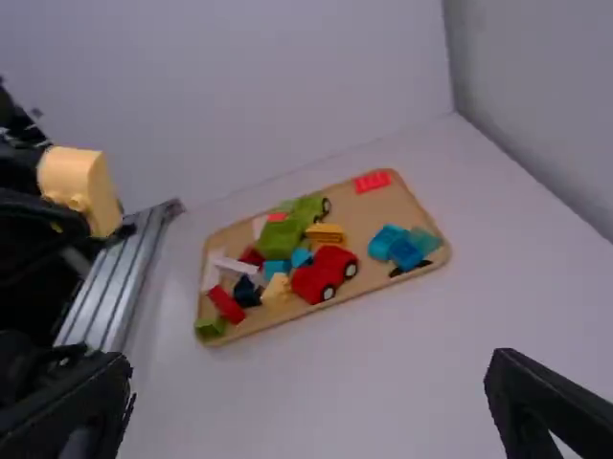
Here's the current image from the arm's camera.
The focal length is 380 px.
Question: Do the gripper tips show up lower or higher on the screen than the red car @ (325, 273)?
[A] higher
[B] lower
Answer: [B] lower

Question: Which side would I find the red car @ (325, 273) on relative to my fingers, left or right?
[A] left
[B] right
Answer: [B] right

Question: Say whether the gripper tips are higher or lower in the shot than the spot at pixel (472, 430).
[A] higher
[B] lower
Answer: [A] higher

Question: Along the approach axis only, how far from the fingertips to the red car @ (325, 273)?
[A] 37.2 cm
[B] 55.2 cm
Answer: [A] 37.2 cm

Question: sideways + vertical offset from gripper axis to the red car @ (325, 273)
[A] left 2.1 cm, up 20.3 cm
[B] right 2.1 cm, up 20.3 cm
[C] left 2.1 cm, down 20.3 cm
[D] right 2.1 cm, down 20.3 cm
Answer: [D] right 2.1 cm, down 20.3 cm

